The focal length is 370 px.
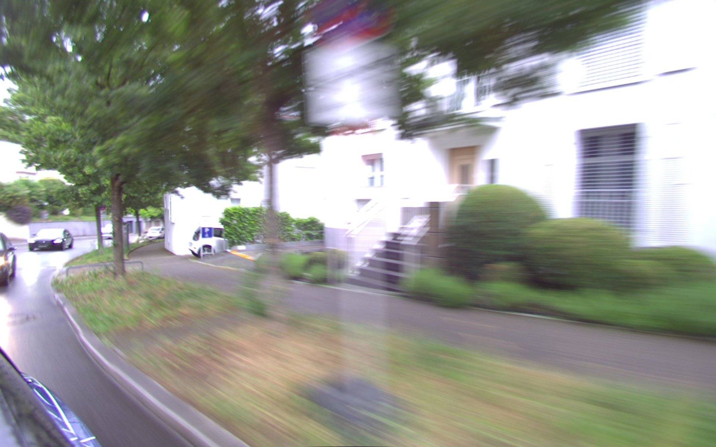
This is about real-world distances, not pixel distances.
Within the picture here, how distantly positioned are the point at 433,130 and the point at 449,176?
5971mm

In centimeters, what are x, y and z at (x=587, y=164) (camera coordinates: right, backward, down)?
(487, -770, -117)

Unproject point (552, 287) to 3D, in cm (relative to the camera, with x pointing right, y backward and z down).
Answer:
(335, -622, 106)

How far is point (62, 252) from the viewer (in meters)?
25.0

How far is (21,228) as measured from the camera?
37961 mm

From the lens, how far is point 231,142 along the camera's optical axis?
6407 mm

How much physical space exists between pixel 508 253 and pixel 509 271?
38 centimetres

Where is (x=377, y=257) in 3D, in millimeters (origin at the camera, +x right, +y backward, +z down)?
(643, -9351, 872)

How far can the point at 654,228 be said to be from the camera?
6.66 meters

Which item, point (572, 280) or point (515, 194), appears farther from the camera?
point (515, 194)

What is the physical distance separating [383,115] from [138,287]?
796 centimetres

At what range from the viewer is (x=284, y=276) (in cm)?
936

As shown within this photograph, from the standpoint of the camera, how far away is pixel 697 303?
4.11 metres

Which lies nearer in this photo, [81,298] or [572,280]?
[572,280]

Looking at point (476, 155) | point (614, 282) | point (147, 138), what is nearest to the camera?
point (614, 282)

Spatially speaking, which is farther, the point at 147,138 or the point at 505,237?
the point at 505,237

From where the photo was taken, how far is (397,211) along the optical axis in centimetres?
925

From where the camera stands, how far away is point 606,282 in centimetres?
503

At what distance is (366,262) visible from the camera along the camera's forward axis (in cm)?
859

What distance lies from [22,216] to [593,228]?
49220mm

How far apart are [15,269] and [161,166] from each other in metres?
10.1

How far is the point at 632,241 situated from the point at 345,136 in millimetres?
4997

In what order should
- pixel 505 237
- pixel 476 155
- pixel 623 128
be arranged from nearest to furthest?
pixel 505 237 < pixel 623 128 < pixel 476 155
